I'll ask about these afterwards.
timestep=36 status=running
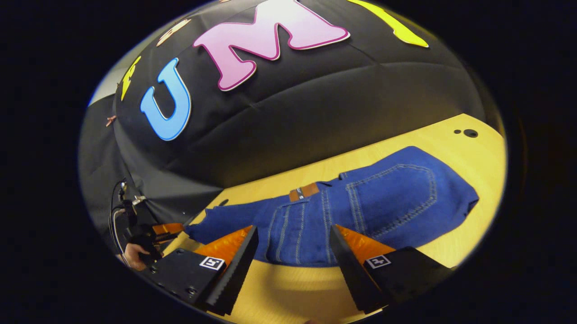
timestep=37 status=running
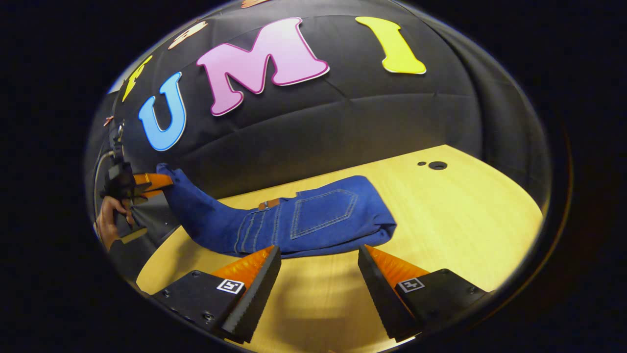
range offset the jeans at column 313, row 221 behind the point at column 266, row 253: 13.0 centimeters
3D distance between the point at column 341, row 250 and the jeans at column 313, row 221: 7.5 centimeters
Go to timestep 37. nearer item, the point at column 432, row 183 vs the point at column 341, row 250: the point at column 341, row 250
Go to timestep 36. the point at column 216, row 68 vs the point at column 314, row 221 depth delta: 7.8 centimeters
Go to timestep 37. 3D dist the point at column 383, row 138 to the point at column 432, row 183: 22.0 centimeters
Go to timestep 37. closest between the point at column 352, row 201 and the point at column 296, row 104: the point at column 352, row 201
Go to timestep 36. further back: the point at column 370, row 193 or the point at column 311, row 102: the point at column 311, row 102
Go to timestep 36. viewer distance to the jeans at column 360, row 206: 16.6 centimeters
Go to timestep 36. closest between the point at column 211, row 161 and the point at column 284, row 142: the point at column 284, row 142
